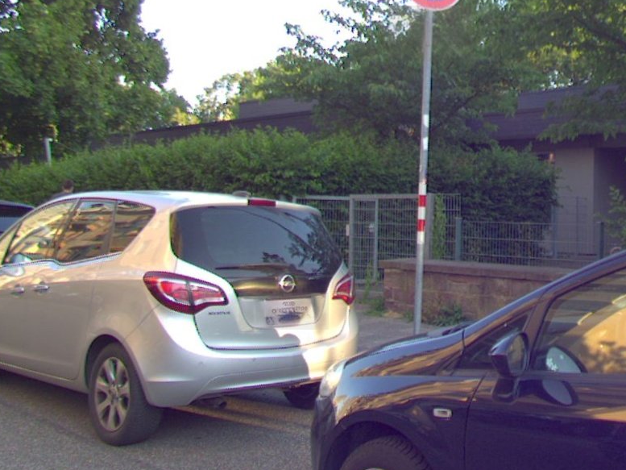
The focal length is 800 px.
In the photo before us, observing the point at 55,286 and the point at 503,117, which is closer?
the point at 55,286

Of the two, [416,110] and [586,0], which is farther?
[416,110]

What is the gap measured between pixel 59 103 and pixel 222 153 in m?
12.4

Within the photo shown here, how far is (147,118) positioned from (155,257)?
22696 millimetres

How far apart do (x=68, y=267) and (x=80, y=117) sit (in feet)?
59.8

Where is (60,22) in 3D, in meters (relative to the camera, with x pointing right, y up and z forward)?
(-7.70, 6.50, 26.90)

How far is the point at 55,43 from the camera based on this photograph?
22.3 m

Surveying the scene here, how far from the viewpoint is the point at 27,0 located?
2685cm

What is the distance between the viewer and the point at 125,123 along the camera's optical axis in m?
26.3

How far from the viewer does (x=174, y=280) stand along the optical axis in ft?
16.8

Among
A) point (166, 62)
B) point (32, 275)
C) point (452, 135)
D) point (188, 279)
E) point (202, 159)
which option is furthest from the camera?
point (166, 62)

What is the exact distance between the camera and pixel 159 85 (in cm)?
2931

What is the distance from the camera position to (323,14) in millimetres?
16155

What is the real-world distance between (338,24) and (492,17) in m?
6.10

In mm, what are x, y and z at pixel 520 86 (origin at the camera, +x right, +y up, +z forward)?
(4212, 2939, 15897)

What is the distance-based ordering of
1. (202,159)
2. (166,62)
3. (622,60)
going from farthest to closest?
(166,62), (202,159), (622,60)

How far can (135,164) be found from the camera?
645 inches

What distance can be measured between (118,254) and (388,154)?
919cm

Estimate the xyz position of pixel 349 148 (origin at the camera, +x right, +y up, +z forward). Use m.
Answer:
(0.65, 1.43, 13.87)

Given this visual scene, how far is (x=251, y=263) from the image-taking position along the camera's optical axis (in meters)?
5.27

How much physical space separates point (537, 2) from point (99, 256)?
29.4 feet

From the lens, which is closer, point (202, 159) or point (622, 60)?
point (622, 60)

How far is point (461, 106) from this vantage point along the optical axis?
52.5 ft
